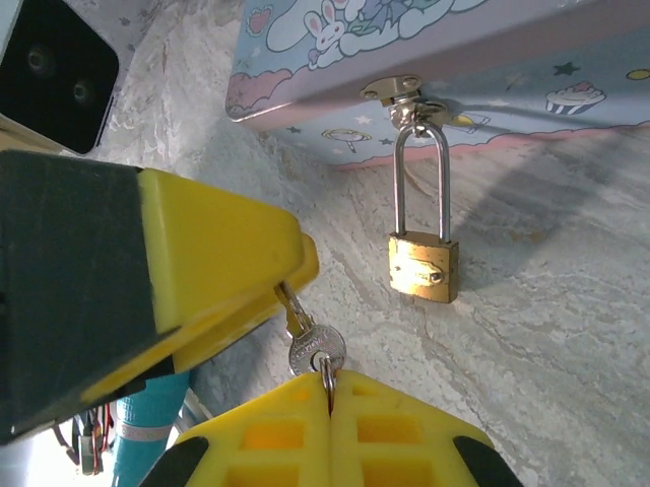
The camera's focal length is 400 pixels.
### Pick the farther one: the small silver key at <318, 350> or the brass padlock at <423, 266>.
the brass padlock

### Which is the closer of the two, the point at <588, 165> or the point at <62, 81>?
the point at <62, 81>

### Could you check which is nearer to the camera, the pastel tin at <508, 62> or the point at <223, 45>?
the pastel tin at <508, 62>

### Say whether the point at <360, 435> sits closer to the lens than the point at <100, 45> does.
yes

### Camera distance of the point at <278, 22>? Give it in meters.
roughly 0.173 metres

